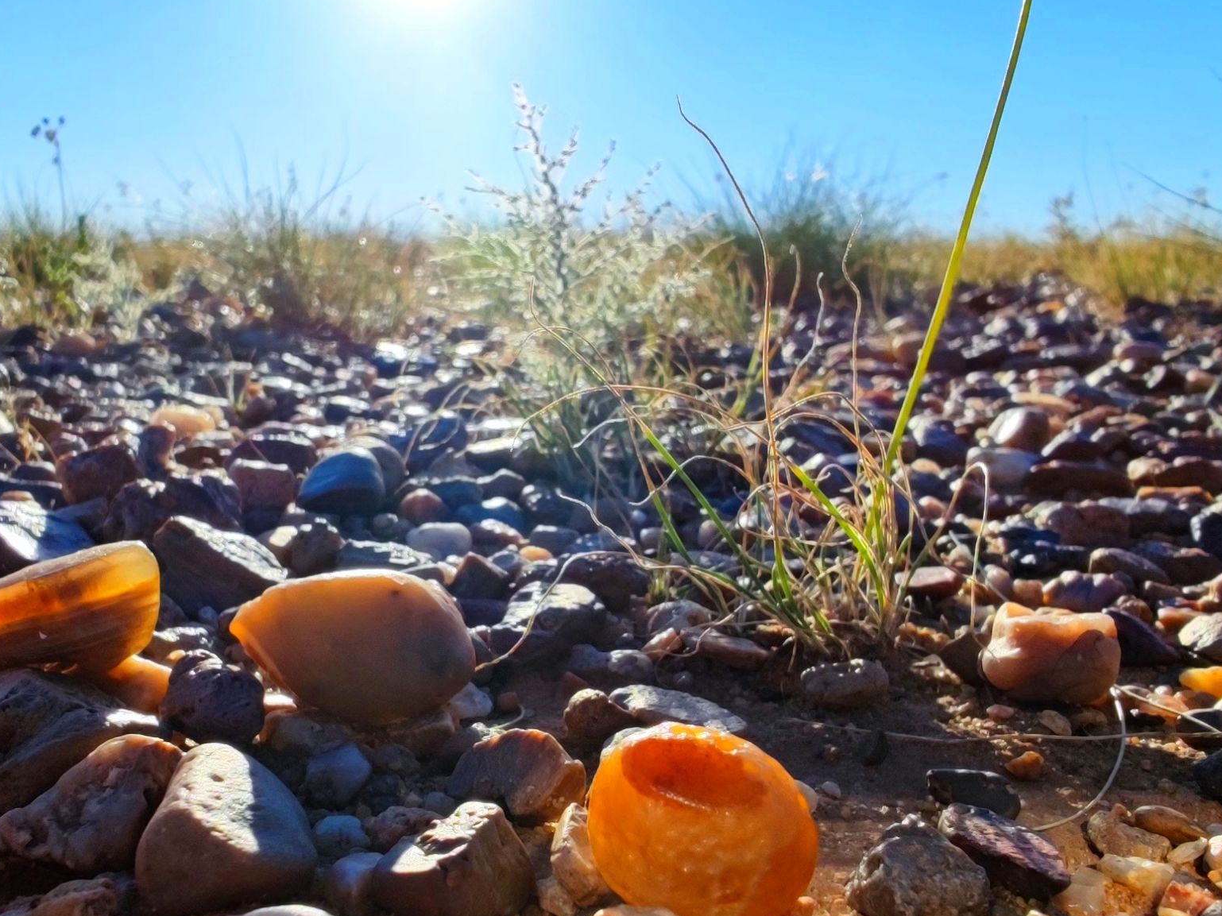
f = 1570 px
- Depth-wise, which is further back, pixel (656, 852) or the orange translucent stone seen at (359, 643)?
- Looks like the orange translucent stone seen at (359, 643).
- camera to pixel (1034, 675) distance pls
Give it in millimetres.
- 345 millimetres.
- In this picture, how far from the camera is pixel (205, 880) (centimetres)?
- I'd say 25.2 centimetres.
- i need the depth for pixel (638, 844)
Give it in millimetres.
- 251 millimetres from the camera.
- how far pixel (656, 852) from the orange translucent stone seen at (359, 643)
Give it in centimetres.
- approx 9.2 centimetres
